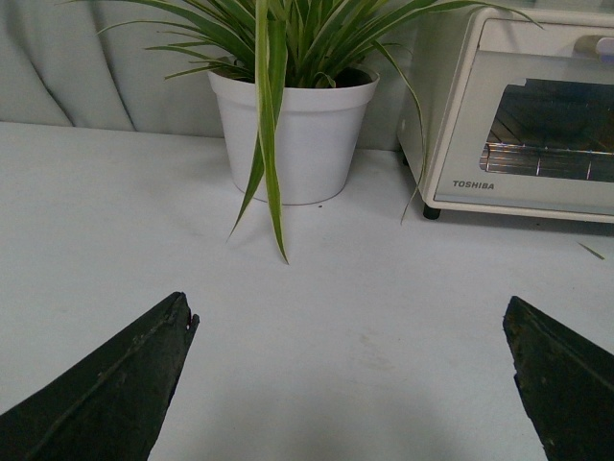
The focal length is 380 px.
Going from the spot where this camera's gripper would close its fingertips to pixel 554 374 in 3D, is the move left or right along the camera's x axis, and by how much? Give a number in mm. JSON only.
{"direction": "right", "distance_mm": 42}

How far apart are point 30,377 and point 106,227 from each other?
0.579 feet

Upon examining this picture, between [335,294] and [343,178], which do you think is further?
[343,178]

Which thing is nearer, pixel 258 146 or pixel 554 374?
pixel 554 374

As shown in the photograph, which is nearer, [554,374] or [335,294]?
[554,374]

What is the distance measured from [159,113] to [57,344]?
0.407 meters

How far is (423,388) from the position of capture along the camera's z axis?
24.1 centimetres

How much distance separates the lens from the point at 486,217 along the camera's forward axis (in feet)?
1.410

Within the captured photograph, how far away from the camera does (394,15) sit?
14.01 inches

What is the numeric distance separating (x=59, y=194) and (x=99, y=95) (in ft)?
0.669

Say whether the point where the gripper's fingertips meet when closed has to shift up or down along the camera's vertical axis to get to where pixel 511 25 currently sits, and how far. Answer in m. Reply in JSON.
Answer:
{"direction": "up", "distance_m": 0.177}

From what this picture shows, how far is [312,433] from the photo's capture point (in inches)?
8.39

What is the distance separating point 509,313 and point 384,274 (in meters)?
0.241

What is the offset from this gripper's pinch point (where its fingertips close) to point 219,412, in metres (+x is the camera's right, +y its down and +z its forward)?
(-0.061, 0.084, 0.119)

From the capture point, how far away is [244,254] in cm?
35.0

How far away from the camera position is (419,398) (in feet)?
0.774

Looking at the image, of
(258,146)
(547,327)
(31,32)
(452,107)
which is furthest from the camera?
(31,32)

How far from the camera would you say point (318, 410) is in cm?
22.5

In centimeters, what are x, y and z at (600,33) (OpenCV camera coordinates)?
(21.5, -14.8, 27.8)

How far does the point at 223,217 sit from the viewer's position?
0.403 metres

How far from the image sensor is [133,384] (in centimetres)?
7.3

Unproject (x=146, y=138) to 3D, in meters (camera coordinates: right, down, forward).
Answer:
(-0.245, -0.149, 0.583)

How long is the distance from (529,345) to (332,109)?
0.307 metres

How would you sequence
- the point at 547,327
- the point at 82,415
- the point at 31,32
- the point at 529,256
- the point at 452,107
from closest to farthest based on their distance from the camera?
the point at 82,415, the point at 547,327, the point at 452,107, the point at 529,256, the point at 31,32

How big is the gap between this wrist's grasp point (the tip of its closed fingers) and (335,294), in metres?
0.212

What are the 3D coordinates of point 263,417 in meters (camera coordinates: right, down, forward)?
(-0.025, 0.104, 0.219)

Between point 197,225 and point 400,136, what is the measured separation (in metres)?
0.295
